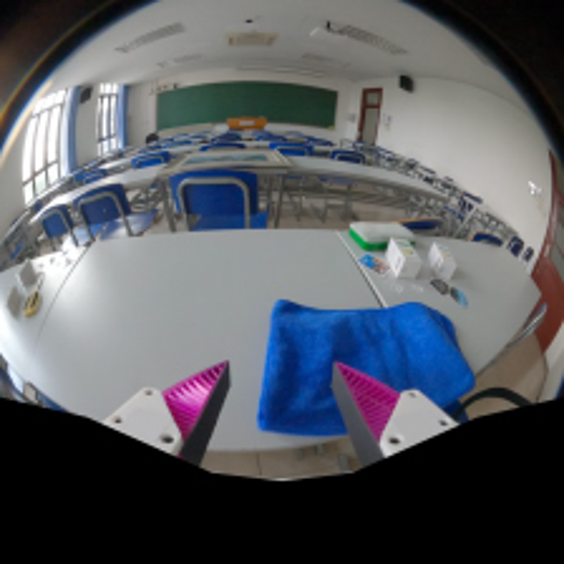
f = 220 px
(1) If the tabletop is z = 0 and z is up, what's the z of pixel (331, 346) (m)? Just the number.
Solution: 0.026
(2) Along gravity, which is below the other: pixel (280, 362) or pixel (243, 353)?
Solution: pixel (243, 353)
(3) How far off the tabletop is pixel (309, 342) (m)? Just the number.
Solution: 0.023
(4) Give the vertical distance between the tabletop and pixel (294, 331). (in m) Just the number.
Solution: 0.024
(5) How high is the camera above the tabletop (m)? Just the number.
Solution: 0.224
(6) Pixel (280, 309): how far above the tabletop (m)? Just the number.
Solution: 0.021
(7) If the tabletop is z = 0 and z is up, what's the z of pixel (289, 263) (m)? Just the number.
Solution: 0.000
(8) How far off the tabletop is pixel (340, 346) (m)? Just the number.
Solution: 0.024
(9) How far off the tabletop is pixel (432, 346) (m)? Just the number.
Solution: 0.028
